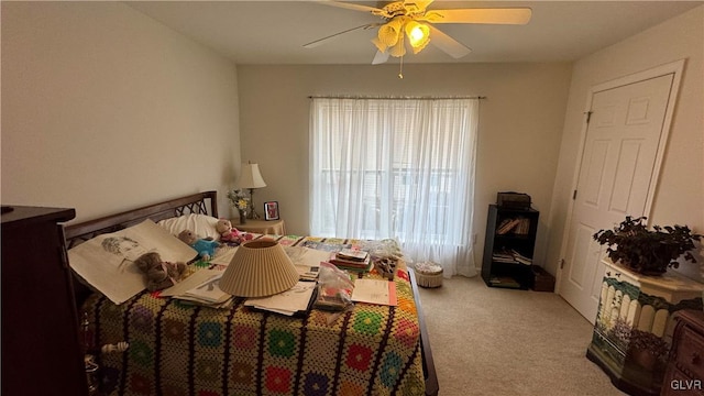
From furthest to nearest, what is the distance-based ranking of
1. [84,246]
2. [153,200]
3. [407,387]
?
[153,200] > [84,246] > [407,387]

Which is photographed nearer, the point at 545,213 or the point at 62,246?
the point at 62,246

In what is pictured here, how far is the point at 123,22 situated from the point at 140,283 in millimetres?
1753

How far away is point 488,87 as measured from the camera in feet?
10.5

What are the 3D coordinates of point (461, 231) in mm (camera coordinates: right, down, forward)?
(1324, 406, 3447)

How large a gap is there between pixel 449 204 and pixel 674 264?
188cm

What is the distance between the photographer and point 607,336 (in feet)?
6.55

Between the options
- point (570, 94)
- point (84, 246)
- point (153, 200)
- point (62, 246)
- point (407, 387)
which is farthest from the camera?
point (570, 94)

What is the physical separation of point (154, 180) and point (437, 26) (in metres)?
2.54

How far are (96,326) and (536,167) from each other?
402cm

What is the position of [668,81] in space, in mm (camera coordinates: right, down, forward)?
(2219, -814, 2000)

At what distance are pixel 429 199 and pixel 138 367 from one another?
2.94 metres

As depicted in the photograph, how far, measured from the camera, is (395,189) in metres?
3.47

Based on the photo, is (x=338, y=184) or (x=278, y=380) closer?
(x=278, y=380)

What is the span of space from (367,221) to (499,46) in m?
2.26

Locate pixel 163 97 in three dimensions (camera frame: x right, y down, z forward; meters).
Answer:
(-1.54, -0.82, 2.32)

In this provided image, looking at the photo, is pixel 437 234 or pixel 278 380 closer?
pixel 278 380

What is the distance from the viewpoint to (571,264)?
2910 mm

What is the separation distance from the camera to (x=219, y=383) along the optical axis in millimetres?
1438

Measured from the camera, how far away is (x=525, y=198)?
314cm

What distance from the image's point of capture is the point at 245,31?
7.85 ft

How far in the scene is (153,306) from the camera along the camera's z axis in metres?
1.51

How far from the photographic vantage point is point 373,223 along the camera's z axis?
3561mm
